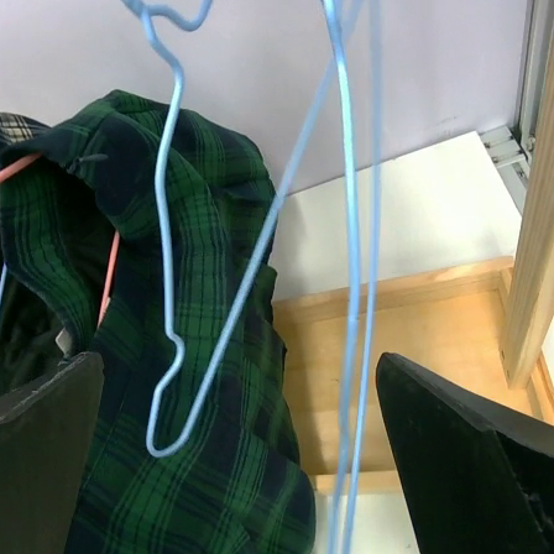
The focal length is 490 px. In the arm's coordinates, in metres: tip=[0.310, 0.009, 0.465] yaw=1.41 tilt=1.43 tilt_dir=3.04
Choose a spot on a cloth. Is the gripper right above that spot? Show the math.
Cloth: pixel (218, 516)
Where the gripper would land: (405, 527)
Error right in the image ≈ -0.092 m
Error up in the image ≈ -0.016 m, ignoring height (the point only appears above the landing spot because of the viewpoint)
Image right, in the arm's axes = (cos(yaw), sin(yaw)) = (cos(1.41), sin(1.41)) = (0.160, 0.987)
Image up, in the arm's axes = (-sin(yaw), cos(yaw)) = (-0.987, 0.160)
Move = error right × image right + error up × image up = -0.092 × (0.160, 0.987) + (-0.016) × (-0.987, 0.160) = (0.001, -0.093) m
Goal = tip + move = (0.310, 0.009) + (0.001, -0.093) = (0.311, -0.084) m
Distance to move = √(0.001² + (-0.093)²) = 0.093 m
Lined up (within 0.02 m)? 0.093 ≥ 0.02, so no
